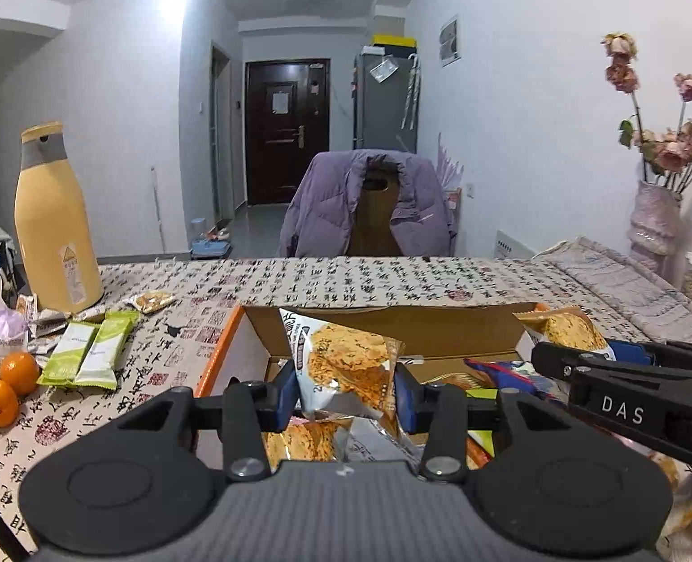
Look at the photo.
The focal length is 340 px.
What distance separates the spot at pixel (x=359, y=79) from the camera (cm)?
262.2
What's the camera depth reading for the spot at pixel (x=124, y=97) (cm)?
199.4
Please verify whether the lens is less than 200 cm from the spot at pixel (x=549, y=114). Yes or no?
yes
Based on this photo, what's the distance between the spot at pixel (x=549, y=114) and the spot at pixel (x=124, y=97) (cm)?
290.7
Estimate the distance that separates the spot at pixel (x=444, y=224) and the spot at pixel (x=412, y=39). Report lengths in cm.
252.8
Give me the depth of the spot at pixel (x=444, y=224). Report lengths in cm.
118.2
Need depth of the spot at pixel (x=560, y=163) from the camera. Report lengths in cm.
101.3
